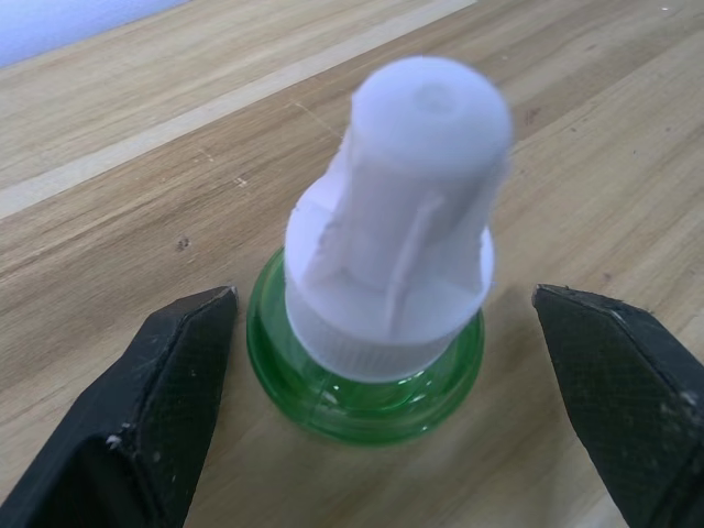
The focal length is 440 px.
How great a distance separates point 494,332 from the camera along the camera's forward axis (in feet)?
0.349

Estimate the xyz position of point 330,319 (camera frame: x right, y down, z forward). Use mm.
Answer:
(-3, 8, 63)

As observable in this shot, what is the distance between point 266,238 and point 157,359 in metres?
0.057

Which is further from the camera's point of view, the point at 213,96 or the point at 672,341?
the point at 213,96

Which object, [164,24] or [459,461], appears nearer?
[459,461]

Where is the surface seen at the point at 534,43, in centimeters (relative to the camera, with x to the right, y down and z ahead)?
(7.1, -8.5, 16.7)

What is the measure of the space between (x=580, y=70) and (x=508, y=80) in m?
0.030

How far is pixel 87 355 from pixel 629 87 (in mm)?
193

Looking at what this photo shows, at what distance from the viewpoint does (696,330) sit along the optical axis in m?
0.113

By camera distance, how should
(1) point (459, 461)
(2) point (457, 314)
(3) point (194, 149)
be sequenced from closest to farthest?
(2) point (457, 314)
(1) point (459, 461)
(3) point (194, 149)

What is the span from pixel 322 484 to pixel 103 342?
0.192 ft

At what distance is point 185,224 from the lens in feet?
0.388

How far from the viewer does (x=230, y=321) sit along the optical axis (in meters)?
0.089

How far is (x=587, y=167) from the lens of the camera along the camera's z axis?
0.135 metres

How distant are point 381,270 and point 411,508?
5.6 centimetres

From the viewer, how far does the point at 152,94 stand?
0.143 m

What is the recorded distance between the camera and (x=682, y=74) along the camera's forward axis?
0.534ft

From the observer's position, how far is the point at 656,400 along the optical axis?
6.3 cm

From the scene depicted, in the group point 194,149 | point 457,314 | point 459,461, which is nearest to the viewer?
point 457,314

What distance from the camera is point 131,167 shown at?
0.416 ft

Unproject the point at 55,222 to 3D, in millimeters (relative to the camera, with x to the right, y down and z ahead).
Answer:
(-78, -11, 115)

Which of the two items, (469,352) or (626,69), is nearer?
(469,352)

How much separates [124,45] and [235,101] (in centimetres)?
4.8
